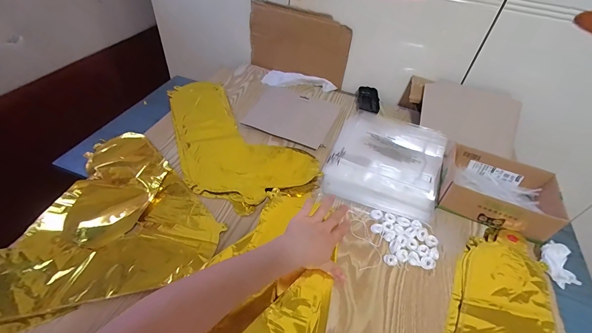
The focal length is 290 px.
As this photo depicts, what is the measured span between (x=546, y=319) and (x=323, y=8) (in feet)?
2.43

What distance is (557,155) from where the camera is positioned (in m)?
0.81

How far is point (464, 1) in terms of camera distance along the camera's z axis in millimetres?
634

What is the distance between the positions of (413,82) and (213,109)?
50.9cm

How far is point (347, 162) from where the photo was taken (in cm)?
61.0

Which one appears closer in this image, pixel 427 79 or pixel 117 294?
pixel 117 294

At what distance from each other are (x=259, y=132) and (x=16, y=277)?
18.66 inches

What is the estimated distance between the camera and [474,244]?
0.51 meters

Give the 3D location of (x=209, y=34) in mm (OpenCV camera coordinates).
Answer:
(-340, -521, 1159)

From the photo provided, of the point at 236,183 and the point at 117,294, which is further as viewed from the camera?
the point at 236,183

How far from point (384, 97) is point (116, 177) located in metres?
0.67

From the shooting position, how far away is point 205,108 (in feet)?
2.37

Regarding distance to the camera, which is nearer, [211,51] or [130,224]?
[130,224]

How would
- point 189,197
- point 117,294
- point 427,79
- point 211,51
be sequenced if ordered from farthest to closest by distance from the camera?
point 211,51 > point 427,79 > point 189,197 > point 117,294

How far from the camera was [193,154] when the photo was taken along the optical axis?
2.009 feet

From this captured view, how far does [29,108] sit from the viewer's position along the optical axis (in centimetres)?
76.3

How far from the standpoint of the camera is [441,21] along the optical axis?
0.67 meters

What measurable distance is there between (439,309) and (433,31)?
1.951ft

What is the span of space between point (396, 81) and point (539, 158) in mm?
481

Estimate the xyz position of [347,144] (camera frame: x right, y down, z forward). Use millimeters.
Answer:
(115, -49, 649)

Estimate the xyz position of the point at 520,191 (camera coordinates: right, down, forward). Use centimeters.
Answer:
(43.8, 4.8, 57.5)

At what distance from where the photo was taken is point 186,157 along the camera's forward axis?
603 millimetres

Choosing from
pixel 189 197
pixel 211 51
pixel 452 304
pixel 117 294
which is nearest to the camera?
pixel 117 294
